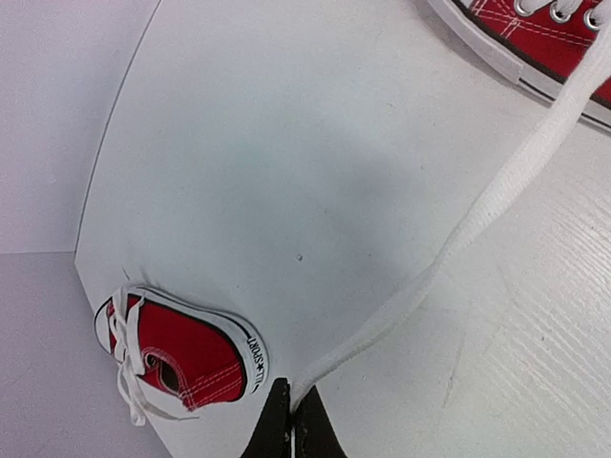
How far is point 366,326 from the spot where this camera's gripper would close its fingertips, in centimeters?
9.6

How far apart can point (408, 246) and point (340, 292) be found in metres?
0.05

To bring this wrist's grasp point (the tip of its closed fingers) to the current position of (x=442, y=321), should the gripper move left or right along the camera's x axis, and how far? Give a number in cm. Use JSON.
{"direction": "right", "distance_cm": 7.6}

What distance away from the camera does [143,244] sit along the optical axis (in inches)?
13.07

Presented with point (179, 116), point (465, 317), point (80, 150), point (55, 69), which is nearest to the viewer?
point (465, 317)

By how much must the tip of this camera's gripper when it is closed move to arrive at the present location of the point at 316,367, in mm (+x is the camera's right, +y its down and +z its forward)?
(12, 44, 107)

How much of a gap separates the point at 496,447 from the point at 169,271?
0.995 feet

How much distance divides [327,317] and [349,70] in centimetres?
15.5

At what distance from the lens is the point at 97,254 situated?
425mm

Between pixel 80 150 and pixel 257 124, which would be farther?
pixel 80 150

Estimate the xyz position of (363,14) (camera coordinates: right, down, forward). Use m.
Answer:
(0.043, -0.136, 0.180)

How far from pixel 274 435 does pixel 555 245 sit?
0.15 metres

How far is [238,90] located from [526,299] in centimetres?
24.4

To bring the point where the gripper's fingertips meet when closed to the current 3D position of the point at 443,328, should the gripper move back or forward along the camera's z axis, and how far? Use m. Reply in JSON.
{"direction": "forward", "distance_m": 0.061}

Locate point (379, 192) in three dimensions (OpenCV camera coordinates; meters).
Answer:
(0.046, -0.017, 0.177)

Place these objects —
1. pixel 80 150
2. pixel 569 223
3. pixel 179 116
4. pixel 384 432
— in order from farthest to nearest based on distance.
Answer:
pixel 80 150 > pixel 179 116 > pixel 384 432 > pixel 569 223

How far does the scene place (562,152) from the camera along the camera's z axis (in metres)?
0.12

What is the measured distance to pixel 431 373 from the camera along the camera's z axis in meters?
0.16

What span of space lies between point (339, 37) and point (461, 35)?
0.09m

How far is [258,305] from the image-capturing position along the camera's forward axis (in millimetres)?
230

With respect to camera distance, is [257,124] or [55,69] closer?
[257,124]

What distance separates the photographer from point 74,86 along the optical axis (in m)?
0.38

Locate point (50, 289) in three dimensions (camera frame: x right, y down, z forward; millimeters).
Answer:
(-446, 120, 462)

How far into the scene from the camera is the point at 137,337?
0.24 m

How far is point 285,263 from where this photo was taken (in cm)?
21.5

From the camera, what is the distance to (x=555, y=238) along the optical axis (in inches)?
4.80

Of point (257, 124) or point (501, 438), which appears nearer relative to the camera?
point (501, 438)
